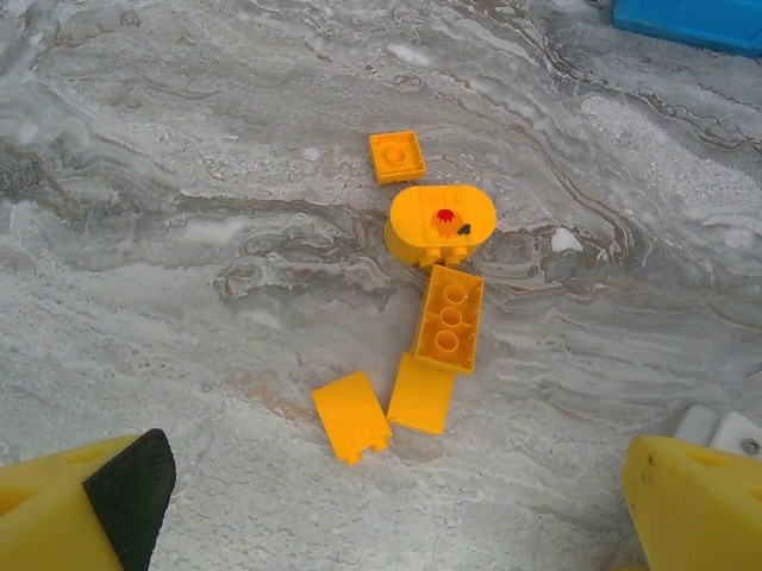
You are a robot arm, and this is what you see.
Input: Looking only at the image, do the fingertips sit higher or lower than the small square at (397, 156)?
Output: Lower.
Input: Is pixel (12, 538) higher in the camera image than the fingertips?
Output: No.
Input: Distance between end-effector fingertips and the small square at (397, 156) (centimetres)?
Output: 24.6 centimetres.
